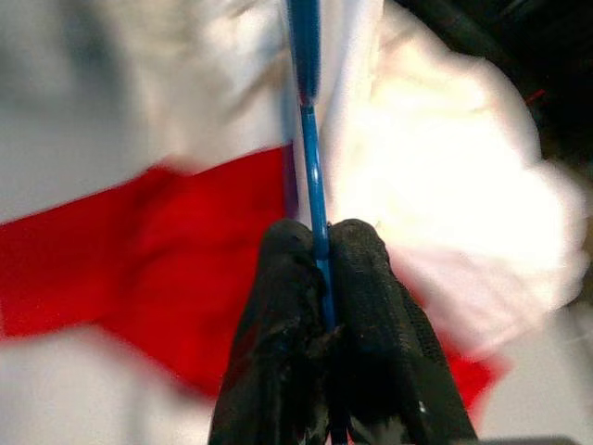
Does the camera see point (111,382) at a greater distance than point (227,53)? Yes or no?
No
Camera distance of point (214,112)?
21.8 cm
Give the depth of point (183,146) relative to the camera.
19.3 cm
How distant is point (183,146) from point (111,382)?
11.3 cm
